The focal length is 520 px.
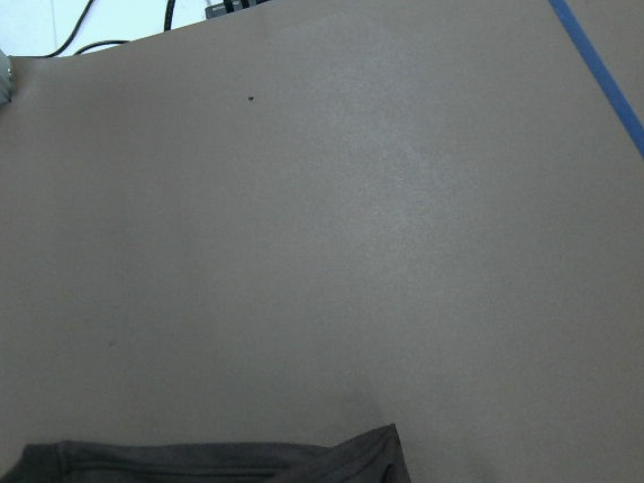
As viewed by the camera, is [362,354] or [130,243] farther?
[130,243]

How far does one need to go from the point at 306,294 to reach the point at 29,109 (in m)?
0.238

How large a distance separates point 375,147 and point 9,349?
245mm

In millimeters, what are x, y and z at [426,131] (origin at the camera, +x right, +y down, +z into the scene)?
(65, -68, 325)

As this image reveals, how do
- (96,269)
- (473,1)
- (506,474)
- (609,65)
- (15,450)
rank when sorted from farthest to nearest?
(473,1) → (609,65) → (96,269) → (15,450) → (506,474)

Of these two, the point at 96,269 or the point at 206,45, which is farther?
the point at 206,45

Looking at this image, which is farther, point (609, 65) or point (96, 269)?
point (609, 65)

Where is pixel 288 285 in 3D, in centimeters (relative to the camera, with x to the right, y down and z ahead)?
(-1.9, 2.5, 29.2)

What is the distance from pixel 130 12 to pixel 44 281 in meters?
0.341

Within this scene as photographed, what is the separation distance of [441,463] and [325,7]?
0.304m

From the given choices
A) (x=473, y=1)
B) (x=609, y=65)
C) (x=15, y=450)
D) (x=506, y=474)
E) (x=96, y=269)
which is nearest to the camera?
(x=506, y=474)

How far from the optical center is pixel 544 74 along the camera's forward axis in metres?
0.335

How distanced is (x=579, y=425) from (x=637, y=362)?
4.5 centimetres

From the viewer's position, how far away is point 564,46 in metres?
0.342

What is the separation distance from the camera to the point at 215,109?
34.4 centimetres

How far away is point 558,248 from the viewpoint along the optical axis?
28.9cm

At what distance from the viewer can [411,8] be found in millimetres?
365

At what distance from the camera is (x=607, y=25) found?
347 millimetres

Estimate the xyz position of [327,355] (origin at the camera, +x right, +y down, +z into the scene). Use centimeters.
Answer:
(0.3, 6.1, 27.5)

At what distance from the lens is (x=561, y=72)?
335 mm

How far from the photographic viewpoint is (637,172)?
11.95 inches

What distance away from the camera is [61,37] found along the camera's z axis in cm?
52.6

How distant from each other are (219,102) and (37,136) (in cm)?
12.5
